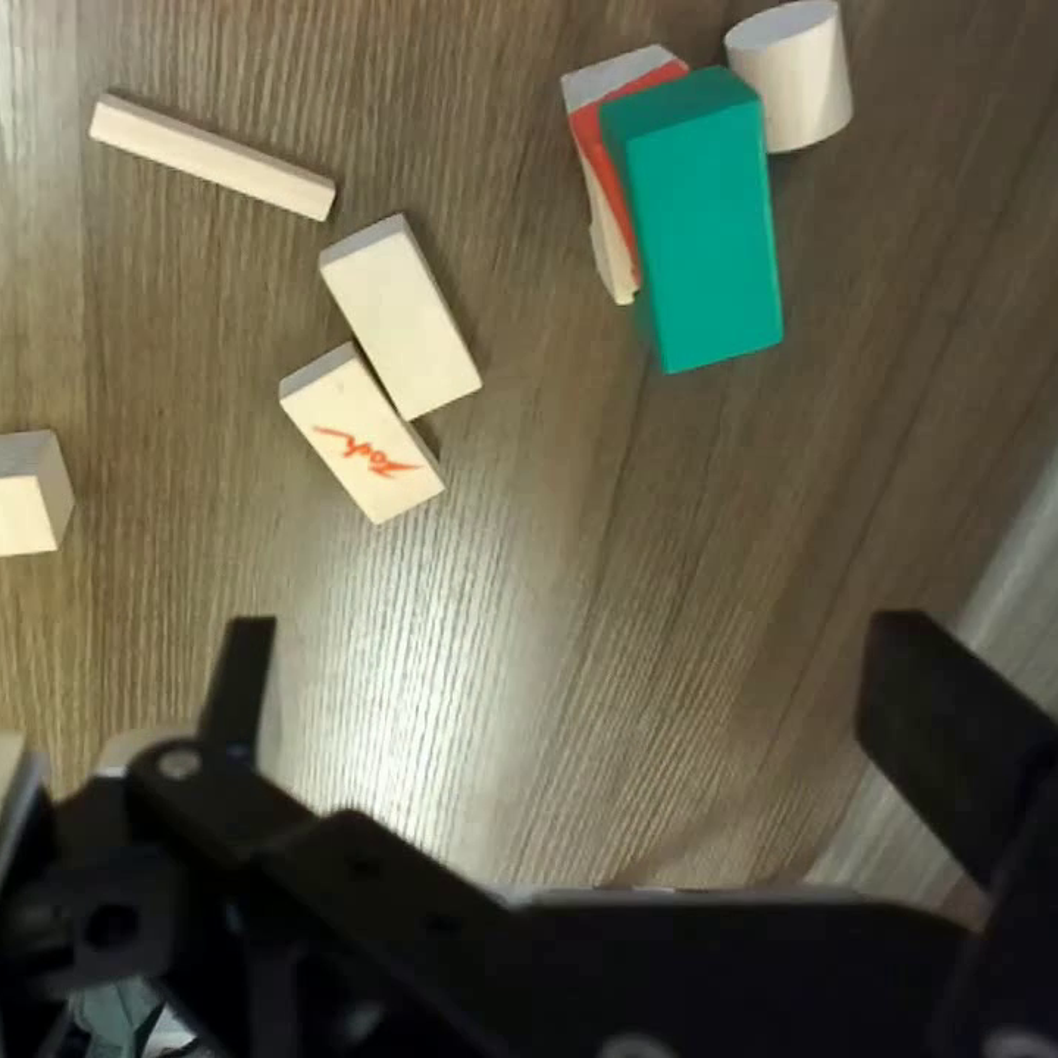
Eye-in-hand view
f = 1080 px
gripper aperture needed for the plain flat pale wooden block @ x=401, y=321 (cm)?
About 2.9 cm
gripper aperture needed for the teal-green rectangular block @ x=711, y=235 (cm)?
About 3.1 cm
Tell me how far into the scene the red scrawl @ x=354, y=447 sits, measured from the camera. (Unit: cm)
About 36.3 cm
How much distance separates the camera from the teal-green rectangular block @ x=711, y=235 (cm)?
About 24.6 cm
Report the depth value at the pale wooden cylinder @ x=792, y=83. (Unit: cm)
About 28.7 cm
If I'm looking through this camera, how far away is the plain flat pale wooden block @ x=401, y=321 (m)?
About 0.336 m
